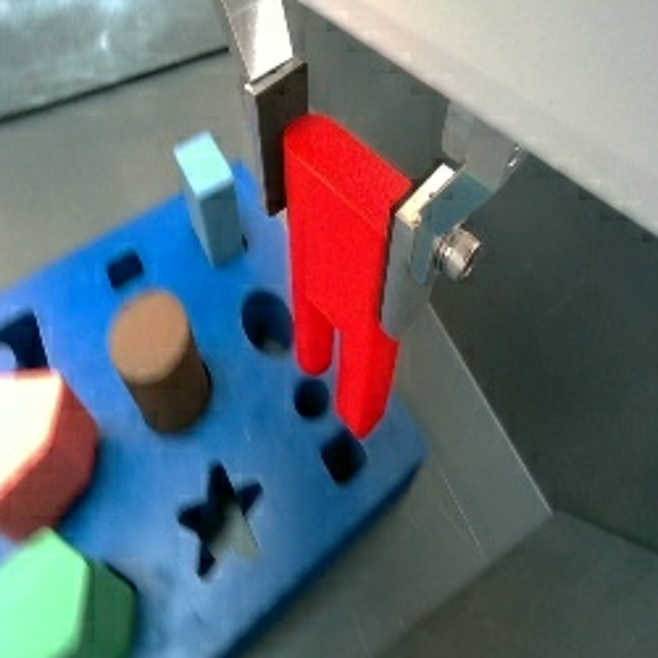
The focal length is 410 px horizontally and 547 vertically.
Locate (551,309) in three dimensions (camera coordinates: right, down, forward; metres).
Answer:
(0.138, -0.009, 0.257)

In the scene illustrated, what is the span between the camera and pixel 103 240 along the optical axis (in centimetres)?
29.6

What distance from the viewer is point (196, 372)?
0.731 ft

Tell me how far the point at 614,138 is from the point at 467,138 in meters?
0.036

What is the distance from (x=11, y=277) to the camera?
340 mm

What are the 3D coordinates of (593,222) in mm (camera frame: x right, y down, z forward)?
(146, -44, 228)

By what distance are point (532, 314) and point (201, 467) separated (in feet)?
0.713

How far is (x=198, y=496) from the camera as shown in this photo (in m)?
0.222

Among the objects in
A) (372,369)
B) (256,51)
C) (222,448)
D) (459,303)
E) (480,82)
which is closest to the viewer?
(480,82)

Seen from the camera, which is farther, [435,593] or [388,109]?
[388,109]

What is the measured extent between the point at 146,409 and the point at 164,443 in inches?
1.01

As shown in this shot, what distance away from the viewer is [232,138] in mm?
425

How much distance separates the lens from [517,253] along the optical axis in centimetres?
27.0

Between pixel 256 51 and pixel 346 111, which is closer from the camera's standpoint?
pixel 256 51

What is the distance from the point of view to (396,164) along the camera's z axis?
0.352m

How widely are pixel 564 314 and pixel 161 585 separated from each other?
9.97 inches

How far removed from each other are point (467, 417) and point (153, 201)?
0.312m

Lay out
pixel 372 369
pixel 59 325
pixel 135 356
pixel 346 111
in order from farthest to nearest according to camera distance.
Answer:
1. pixel 346 111
2. pixel 59 325
3. pixel 135 356
4. pixel 372 369

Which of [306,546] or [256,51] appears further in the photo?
[306,546]

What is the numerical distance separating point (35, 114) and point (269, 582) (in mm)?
455

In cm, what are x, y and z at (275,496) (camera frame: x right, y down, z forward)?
(-3.0, 6.9, 22.4)

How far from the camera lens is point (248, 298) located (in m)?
0.283

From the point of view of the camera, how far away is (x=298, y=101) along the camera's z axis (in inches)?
5.33
